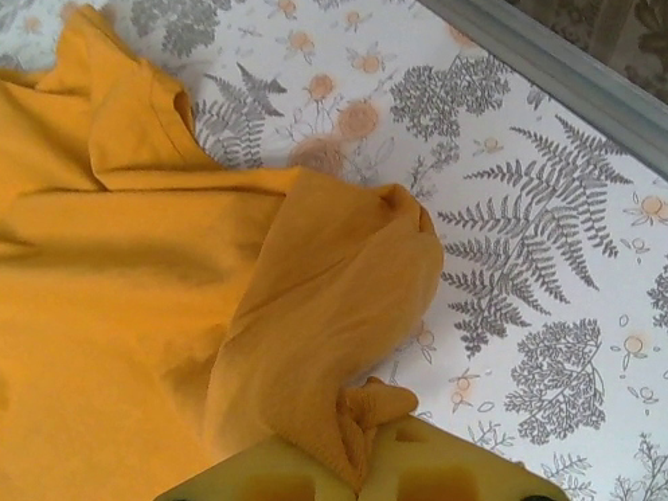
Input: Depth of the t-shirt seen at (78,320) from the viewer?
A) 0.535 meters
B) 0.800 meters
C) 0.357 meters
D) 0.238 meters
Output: C) 0.357 meters
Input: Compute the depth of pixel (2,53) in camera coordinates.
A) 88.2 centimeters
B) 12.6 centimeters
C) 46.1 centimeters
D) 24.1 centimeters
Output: C) 46.1 centimeters
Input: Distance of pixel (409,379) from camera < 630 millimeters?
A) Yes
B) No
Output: A) Yes
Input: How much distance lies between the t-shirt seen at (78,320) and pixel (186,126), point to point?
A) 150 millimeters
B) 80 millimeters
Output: A) 150 millimeters
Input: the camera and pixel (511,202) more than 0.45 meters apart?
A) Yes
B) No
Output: B) No
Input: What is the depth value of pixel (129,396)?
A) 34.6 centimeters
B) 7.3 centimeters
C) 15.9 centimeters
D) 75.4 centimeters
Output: A) 34.6 centimeters
